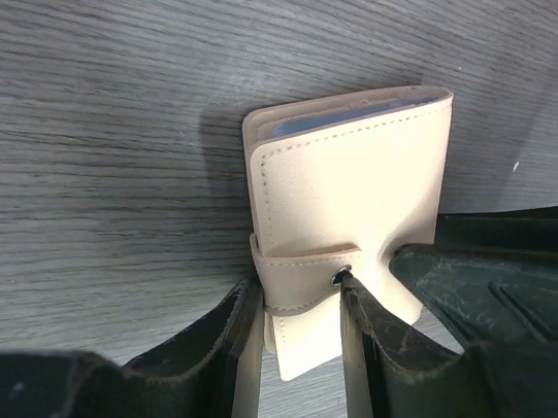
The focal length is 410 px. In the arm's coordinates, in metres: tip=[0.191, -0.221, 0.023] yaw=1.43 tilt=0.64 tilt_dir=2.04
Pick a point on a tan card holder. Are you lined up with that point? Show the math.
Tan card holder: pixel (346, 186)
Going straight down, the gripper lands at: (301, 284)
Error right in the picture ≈ 0.012 m
Error up in the picture ≈ 0.039 m
Picture right, in the arm's axes = (cos(yaw), sin(yaw)) = (cos(1.43), sin(1.43)) = (0.140, 0.990)
Picture up, in the arm's axes = (-sin(yaw), cos(yaw)) = (-0.990, 0.140)
Move = error right · picture right + error up · picture up = 0.012 · (0.140, 0.990) + 0.039 · (-0.990, 0.140) = (-0.037, 0.017) m
Target = tip + move = (0.191, -0.221) + (-0.037, 0.017) = (0.154, -0.204) m
Length of the move = √((-0.037)² + 0.017²) = 0.041 m
Lined up (within 0.02 m)? 0.041 ≥ 0.02, so no
